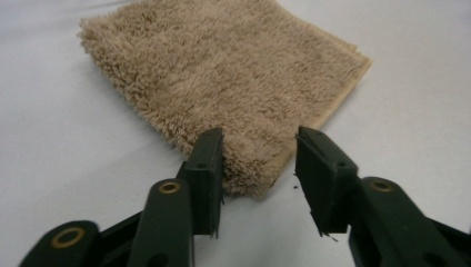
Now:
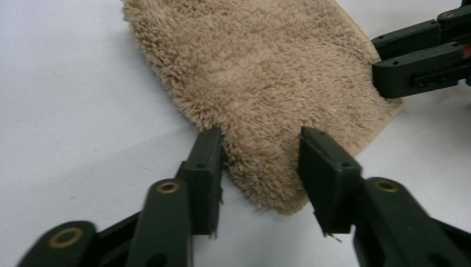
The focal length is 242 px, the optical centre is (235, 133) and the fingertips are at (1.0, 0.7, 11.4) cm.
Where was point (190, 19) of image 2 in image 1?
[144, 39]
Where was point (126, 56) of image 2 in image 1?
[90, 83]
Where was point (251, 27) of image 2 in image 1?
[203, 34]
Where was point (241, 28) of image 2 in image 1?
[193, 37]
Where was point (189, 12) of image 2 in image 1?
[142, 34]
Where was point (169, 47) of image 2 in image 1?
[129, 68]
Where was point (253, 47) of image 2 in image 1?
[207, 53]
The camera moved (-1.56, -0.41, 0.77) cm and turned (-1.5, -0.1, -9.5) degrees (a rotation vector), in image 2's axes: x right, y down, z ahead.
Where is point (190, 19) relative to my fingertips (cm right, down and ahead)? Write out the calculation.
Match in image 1: (144, 39)
Lens distortion: small
Corrected for the turn = (144, 39) rotated by (1.5, 0.1, 9.5) degrees = (161, 18)
Disparity in x = 161 - 190 = -29 px
Pixels from centre = 161 - 235 = -74 px
Depth = (focal length * move right - pixels from centre * move ahead) / disparity = (242 * (-1.56) - (-74) * 0.77) / (-29) = (-377.52 - (-56.98)) / (-29) = -320.54 / (-29) = 11.1 cm
Right of the camera = (x - centre x) * depth / focal length = (190 - 235) * 11.1 / 242 = -2.1 cm
Down from the camera = (y - centre y) * depth / focal length = (19 - 133) * 11.1 / 242 = -5.2 cm
Offset = (right, down, depth) - fingertips = (-2.1, -5.2, 11.1) - (1.0, 0.7, 11.4) = (-3.1, -5.9, -0.3) cm
Between the fingers? no
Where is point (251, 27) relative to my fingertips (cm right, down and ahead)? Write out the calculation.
Match in image 1: (203, 34)
Lens distortion: small
Corrected for the turn = (203, 34) rotated by (1.5, 0.1, 9.5) degrees = (221, 23)
Disparity in x = 221 - 251 = -30 px
Pixels from centre = 221 - 235 = -14 px
Depth = (focal length * move right - pixels from centre * move ahead) / disparity = (242 * (-1.56) - (-14) * 0.77) / (-30) = (-377.52 - (-10.78)) / (-30) = -366.74 / (-30) = 12.2 cm
Right of the camera = (x - centre x) * depth / focal length = (251 - 235) * 12.2 / 242 = 0.8 cm
Down from the camera = (y - centre y) * depth / focal length = (27 - 133) * 12.2 / 242 = -5.3 cm
Offset = (right, down, depth) - fingertips = (0.8, -5.3, 12.2) - (1.0, 0.7, 11.4) = (-0.2, -6.0, 0.8) cm
Between the fingers? no
